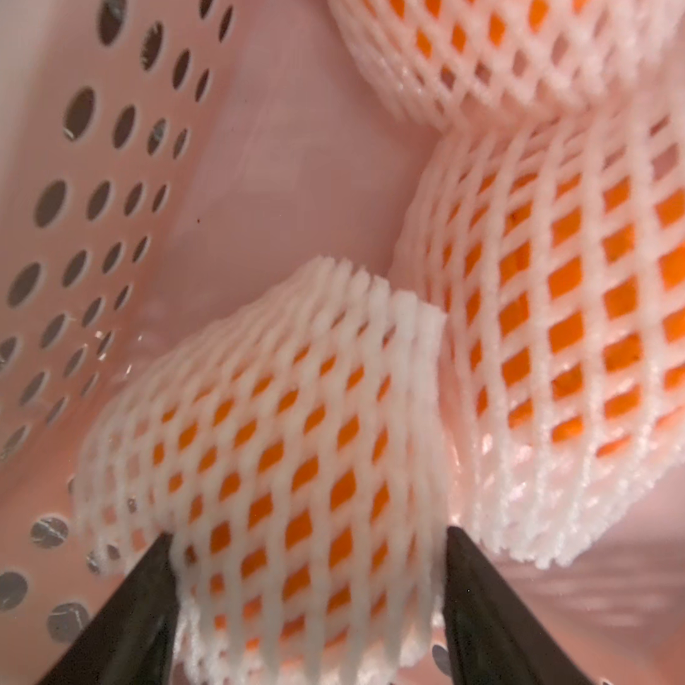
1. Tool frame: the pink basket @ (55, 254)'s up/down offset from the tool axis? Roughly is fine.
6 centimetres up
2. The pink basket is to the right of the end effector, true? Return a boolean.
false
3. Please tell me the depth of the pink basket as seen from the camera. Roughly is fine.
8 centimetres
